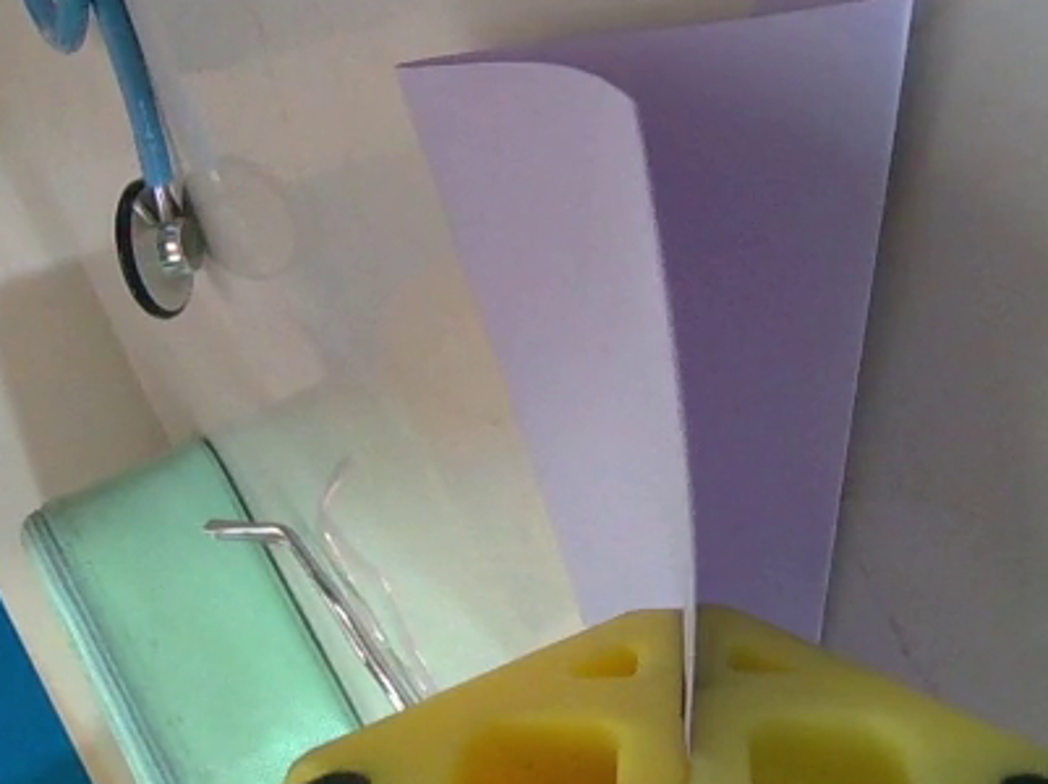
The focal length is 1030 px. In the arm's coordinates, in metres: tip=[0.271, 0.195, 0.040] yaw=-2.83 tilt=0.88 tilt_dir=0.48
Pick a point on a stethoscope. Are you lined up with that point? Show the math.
Stethoscope: at (160, 244)
Spot straight below the gripper: (900, 509)
Gap right in the image: about -0.275 m
Gap up in the image: about -0.089 m (as if seen from straight overhead; perspective puts the point's pixel above the landing spot)
Image right, in the arm's axes = (cos(yaw), sin(yaw)) = (cos(-2.83), sin(-2.83)) = (-0.952, -0.307)
Image up, in the arm's axes = (-sin(yaw), cos(yaw)) = (0.307, -0.952)
Move = gap right * image right + gap up * image up = -0.275 * (-0.952, -0.307) + (-0.089) * (0.307, -0.952) = (0.234, 0.169) m
Goal = tip + move = (0.271, 0.195) + (0.234, 0.169) = (0.505, 0.364) m
Distance to move = sqrt(0.234^2 + 0.169^2) = 0.289 m
Lined up (within 0.02 m)? 0.289 >= 0.02, so no
